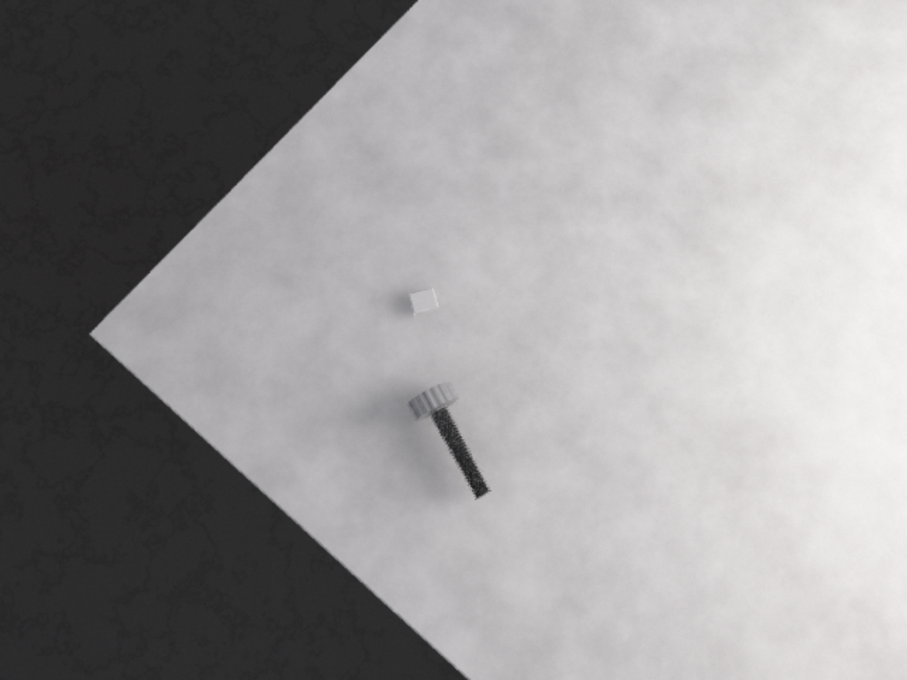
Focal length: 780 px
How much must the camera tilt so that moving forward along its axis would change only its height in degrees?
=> 13
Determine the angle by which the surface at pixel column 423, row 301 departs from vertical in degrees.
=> 89
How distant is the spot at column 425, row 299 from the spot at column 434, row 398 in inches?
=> 4.4
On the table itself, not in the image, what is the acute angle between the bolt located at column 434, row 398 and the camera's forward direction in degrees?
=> 30
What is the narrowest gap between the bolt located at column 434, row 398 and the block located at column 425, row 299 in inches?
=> 3.1
